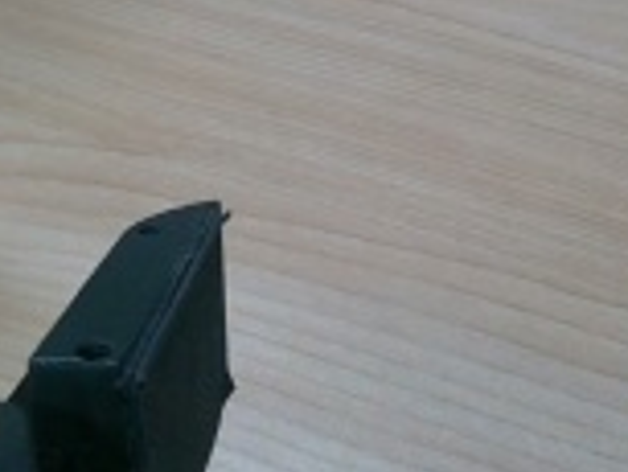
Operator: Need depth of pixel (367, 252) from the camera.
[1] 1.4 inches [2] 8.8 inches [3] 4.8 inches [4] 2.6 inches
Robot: [2]
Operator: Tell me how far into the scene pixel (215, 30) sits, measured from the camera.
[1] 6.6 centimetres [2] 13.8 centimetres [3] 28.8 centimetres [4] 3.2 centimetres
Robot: [3]
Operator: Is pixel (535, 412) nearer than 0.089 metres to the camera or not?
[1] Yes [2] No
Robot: [2]
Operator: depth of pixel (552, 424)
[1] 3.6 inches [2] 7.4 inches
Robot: [2]
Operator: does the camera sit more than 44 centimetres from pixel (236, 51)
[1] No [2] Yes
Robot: [1]
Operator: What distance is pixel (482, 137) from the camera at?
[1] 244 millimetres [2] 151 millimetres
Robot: [1]
